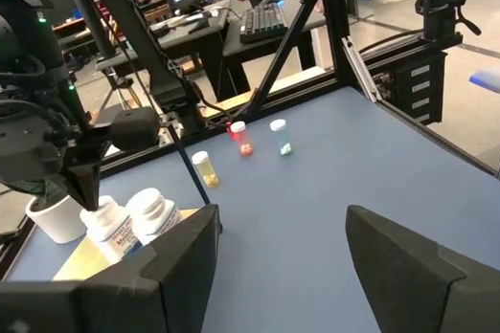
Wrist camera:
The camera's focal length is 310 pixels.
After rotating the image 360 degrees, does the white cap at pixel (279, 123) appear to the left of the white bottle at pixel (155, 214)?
no
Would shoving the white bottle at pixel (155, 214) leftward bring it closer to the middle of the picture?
no
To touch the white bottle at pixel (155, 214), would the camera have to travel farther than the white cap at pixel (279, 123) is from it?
no
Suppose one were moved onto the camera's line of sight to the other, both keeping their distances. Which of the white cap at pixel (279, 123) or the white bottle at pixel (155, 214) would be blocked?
the white cap
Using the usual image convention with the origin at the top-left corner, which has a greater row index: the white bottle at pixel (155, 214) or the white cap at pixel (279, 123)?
the white bottle
